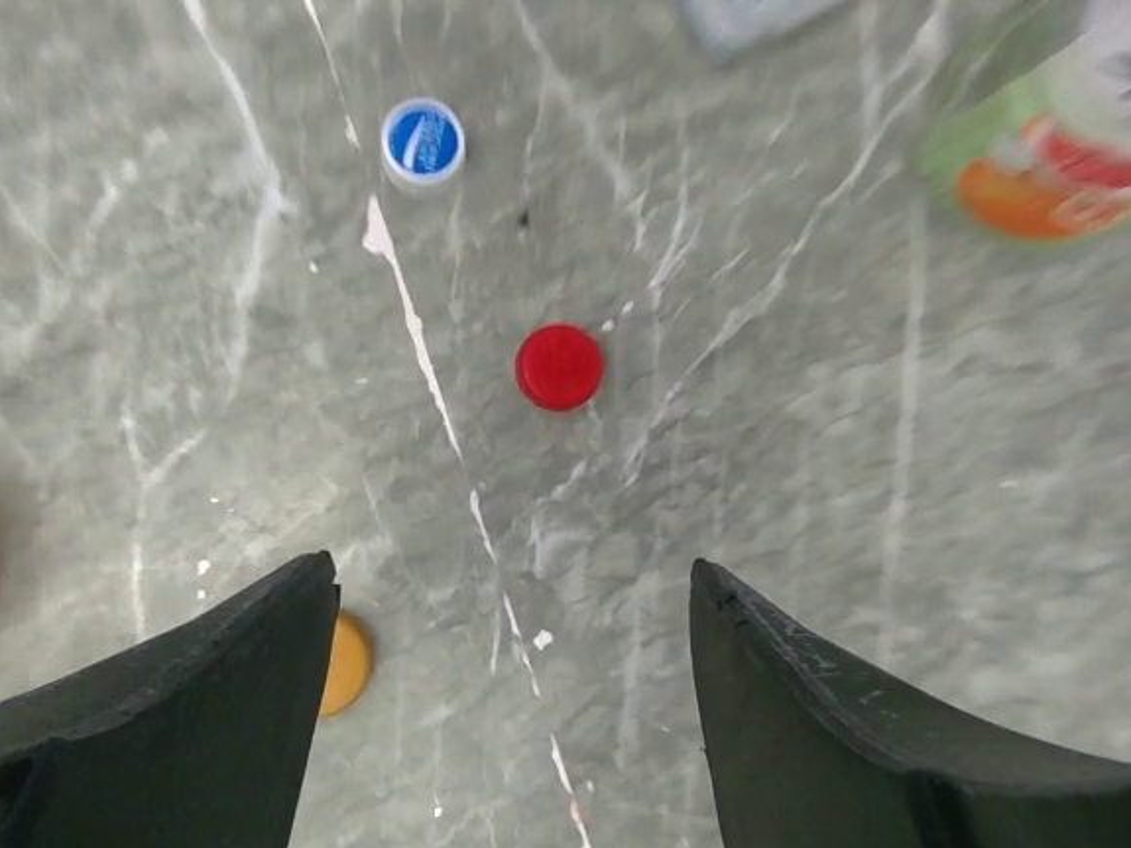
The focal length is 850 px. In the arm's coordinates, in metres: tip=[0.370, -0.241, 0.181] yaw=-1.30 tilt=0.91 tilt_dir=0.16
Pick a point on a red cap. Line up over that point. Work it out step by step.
Red cap: at (557, 363)
Going straight down, the gripper lands at: (466, 529)
Error right in the picture: about 0.033 m
Error up in the picture: about 0.062 m
Picture right, in the arm's axes = (cos(yaw), sin(yaw)) = (cos(-1.30), sin(-1.30)) = (0.267, -0.964)
Picture up, in the arm's axes = (-sin(yaw), cos(yaw)) = (0.964, 0.267)
Move = error right * picture right + error up * picture up = 0.033 * (0.267, -0.964) + 0.062 * (0.964, 0.267) = (0.069, -0.015) m
Target = tip + move = (0.370, -0.241) + (0.069, -0.015) = (0.439, -0.256) m
Distance to move = sqrt(0.069^2 + (-0.015)^2) = 0.071 m
Lined up to begin with (within 0.02 m)? 0.071 >= 0.02, so no
